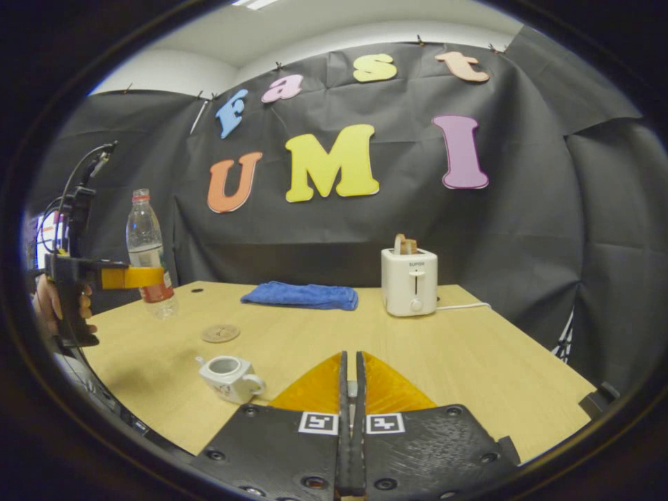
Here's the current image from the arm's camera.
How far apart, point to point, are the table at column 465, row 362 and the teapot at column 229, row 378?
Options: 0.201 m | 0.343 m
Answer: 0.343 m
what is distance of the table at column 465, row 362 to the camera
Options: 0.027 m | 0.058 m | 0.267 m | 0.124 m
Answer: 0.267 m
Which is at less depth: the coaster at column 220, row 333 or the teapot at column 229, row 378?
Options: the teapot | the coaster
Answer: the teapot
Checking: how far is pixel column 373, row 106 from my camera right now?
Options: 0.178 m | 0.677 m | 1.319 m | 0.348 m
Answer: 0.677 m
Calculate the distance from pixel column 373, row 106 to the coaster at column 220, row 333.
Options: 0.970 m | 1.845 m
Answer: 0.970 m
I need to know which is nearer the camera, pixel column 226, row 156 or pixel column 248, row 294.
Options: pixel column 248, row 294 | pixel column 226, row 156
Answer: pixel column 248, row 294
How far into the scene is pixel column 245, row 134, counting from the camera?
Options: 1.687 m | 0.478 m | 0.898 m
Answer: 0.898 m
